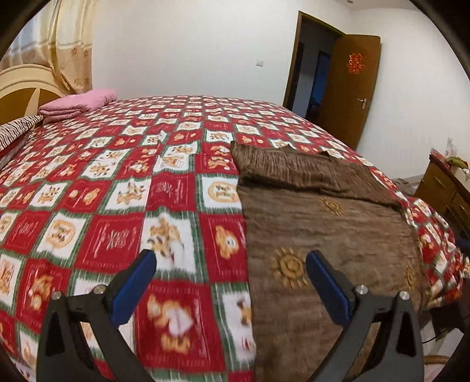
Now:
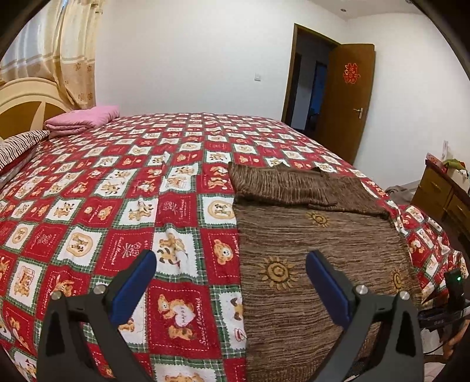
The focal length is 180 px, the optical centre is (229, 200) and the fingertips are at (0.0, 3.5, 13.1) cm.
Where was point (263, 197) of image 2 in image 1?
[271, 179]
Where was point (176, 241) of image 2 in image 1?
[171, 229]
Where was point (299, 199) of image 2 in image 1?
[310, 184]
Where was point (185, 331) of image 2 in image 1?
[181, 341]
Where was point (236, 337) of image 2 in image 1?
[243, 348]
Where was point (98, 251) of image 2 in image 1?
[80, 241]
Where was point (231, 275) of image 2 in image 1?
[237, 271]
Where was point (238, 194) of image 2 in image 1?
[243, 175]
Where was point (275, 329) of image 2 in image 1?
[289, 336]
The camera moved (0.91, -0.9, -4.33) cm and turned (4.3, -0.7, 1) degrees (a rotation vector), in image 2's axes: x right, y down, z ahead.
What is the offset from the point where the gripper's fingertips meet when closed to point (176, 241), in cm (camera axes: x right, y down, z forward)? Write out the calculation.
Match in image 1: (171, 229)
Lens distortion: small
Corrected for the turn = (171, 229) rotated by (-4.3, 0.7, -1) degrees = (173, 244)
Shift in x = 173 − 176 = -3 px, too small to triangulate
Depth ≈ 23.6 cm
Right of the camera ≈ -7.2 cm
Down from the camera ≈ 5.7 cm
From the fingertips = (right, down, depth) − fingertips = (-7.2, 5.7, 23.6) − (0.0, 3.5, 13.1) = (-7.2, 2.2, 10.5) cm
Would closing now pinch that exact spot? no
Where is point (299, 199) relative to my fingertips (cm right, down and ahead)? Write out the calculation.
Match in image 1: (310, 184)
Lens distortion: too large to triangulate
Depth ≈ 35.0 cm
Right of the camera ≈ 14.4 cm
Down from the camera ≈ 0.0 cm
From the fingertips = (right, down, depth) − fingertips = (14.4, 0.0, 35.0) − (0.0, 3.5, 13.1) = (14.4, -3.5, 21.9) cm
Would closing now pinch that exact spot? no
